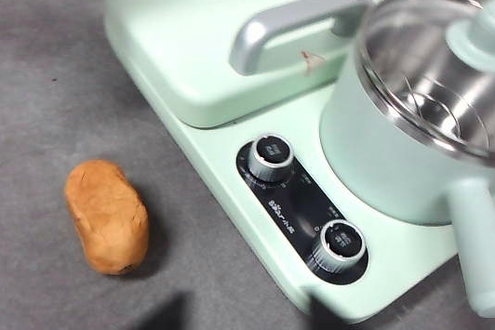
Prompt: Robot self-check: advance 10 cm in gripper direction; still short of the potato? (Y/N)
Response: Y

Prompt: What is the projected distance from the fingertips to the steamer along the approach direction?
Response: Around 17.1 cm

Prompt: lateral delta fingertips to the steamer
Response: 10.2 cm right

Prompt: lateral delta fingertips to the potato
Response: 9.8 cm left

